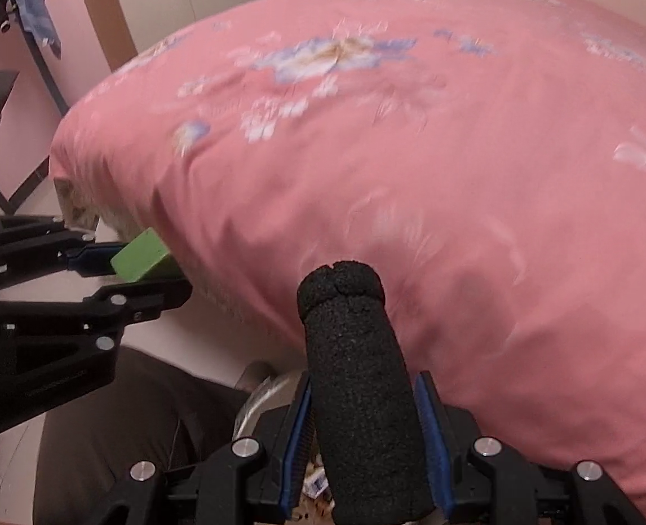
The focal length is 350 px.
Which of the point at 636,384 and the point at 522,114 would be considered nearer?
the point at 636,384

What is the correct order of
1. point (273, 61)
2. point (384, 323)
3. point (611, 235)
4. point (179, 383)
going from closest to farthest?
point (384, 323) < point (611, 235) < point (179, 383) < point (273, 61)

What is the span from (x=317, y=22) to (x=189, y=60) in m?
0.25

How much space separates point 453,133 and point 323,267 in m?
0.21

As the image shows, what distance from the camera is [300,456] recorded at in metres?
0.08

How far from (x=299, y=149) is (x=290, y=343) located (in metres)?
0.18

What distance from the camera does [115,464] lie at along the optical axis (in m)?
0.23

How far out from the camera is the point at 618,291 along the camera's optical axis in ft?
0.52

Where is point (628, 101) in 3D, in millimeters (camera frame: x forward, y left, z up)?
(321, -437, 264)

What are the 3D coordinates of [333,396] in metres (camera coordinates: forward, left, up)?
(0.093, -0.003, -0.038)

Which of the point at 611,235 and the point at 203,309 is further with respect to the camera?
the point at 203,309

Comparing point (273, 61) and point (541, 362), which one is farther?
point (273, 61)

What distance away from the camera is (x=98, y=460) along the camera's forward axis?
22.7 centimetres

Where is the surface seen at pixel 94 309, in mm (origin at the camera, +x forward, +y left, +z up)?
(118, 94, -16)

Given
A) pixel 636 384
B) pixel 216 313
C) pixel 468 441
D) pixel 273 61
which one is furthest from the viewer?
pixel 216 313

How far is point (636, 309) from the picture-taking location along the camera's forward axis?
150mm

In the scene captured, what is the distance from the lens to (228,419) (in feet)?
1.45

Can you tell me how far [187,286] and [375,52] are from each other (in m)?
0.41

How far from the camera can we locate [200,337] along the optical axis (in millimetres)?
799

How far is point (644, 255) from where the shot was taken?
165mm

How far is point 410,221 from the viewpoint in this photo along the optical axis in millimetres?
219

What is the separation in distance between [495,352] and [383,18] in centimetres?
62.8

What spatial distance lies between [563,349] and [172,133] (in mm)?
411
